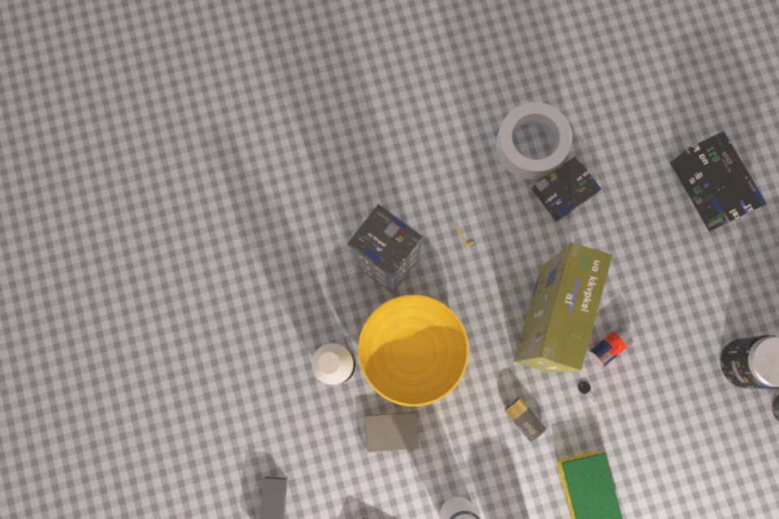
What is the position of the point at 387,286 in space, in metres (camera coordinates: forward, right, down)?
(1.138, -0.003, 0.041)

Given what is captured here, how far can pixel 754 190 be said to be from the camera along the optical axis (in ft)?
3.715

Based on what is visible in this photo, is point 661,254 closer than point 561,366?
No

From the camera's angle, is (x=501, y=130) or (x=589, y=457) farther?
(x=501, y=130)

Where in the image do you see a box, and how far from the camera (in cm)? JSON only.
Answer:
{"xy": [563, 310], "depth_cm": 97.1}

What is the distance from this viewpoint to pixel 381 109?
4.075ft

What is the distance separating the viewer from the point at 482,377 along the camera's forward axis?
1170mm

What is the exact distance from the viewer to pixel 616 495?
1102mm

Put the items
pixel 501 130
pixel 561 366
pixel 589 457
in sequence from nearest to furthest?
pixel 561 366 < pixel 589 457 < pixel 501 130

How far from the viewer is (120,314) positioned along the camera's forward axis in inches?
46.92

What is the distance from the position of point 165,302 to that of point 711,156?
878 mm

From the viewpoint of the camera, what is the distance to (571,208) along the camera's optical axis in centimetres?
118.3

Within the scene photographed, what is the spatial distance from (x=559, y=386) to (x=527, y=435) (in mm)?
96

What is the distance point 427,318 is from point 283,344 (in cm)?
23.0

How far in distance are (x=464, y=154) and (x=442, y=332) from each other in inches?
11.60

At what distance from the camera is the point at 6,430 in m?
1.165

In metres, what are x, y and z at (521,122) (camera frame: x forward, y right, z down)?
(1.219, 0.215, -0.223)

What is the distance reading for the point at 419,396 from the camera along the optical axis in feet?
3.725
